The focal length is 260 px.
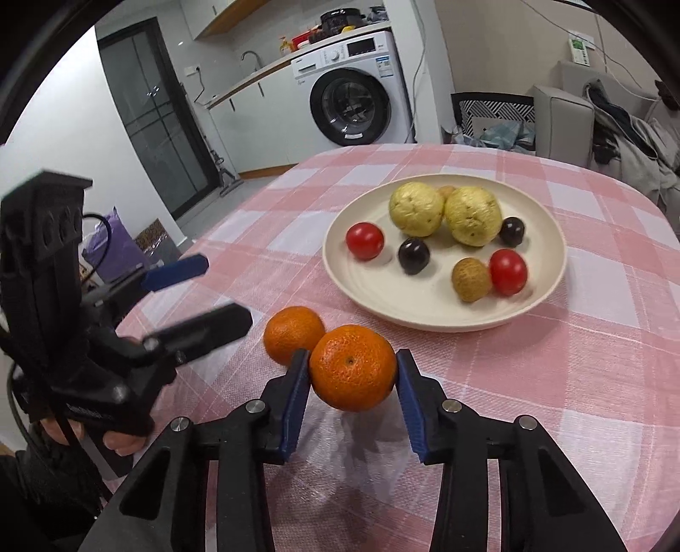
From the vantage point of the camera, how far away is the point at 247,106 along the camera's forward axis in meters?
1.444

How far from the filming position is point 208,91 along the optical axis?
150.0cm

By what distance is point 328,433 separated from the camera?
0.131m

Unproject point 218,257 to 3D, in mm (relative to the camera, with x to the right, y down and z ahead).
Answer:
(-173, -47, 302)

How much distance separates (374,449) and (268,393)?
0.069 meters

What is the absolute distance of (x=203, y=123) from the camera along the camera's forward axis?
1642 mm

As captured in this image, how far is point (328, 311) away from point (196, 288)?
183mm

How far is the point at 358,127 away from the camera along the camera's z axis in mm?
1194

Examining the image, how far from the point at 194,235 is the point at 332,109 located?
126.8 cm

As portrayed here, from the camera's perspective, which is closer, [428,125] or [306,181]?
[306,181]

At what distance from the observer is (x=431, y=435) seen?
69mm

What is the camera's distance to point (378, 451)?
117 mm

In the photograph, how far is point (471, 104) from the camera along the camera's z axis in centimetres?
115.9

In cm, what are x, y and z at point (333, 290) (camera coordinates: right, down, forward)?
(-1.5, -0.3, 20.7)

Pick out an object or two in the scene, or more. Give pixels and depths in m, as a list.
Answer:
- pink checked tablecloth (552, 382): 0.111 m
- cream plate (383, 293): 0.188 m

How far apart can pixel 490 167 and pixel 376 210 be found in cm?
20.0

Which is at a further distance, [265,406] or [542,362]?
[542,362]

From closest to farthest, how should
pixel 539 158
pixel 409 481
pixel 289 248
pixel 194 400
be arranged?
pixel 409 481
pixel 194 400
pixel 289 248
pixel 539 158
